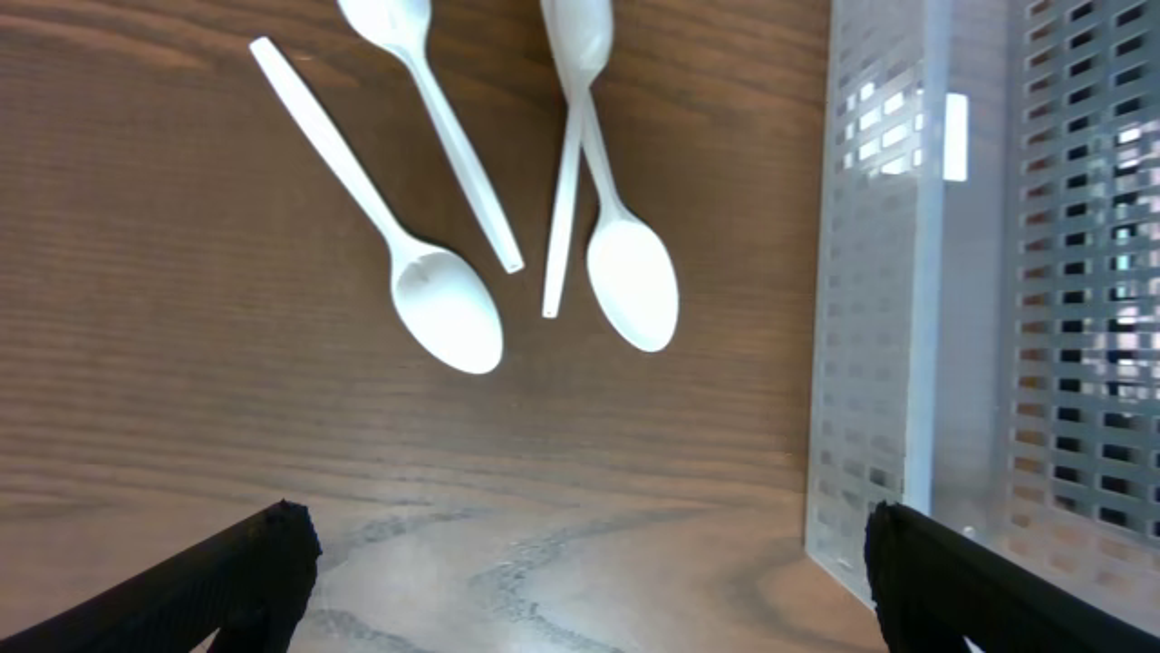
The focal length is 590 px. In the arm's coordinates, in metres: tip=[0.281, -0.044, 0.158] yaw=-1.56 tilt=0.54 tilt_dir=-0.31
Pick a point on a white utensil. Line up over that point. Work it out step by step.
White utensil: at (444, 305)
Going straight down, the gripper lands at: (511, 421)
Offset right in the image ≈ -0.029 m
Offset up in the image ≈ 0.049 m
Image right, in the arm's axes = (cos(yaw), sin(yaw)) = (cos(-1.56), sin(-1.56)) = (0.011, -1.000)
Image up, in the arm's axes = (-sin(yaw), cos(yaw)) = (1.000, 0.011)
Move = offset right · image right + offset up · image up = -0.029 · (0.011, -1.000) + 0.049 · (1.000, 0.011) = (0.049, 0.030) m
Goal = tip + move = (0.281, -0.044) + (0.049, 0.030) = (0.330, -0.014) m
Length of the move = √(0.049² + 0.030²) = 0.057 m
Lined up before the move (within 0.02 m)? 0.057 ≥ 0.02, so no
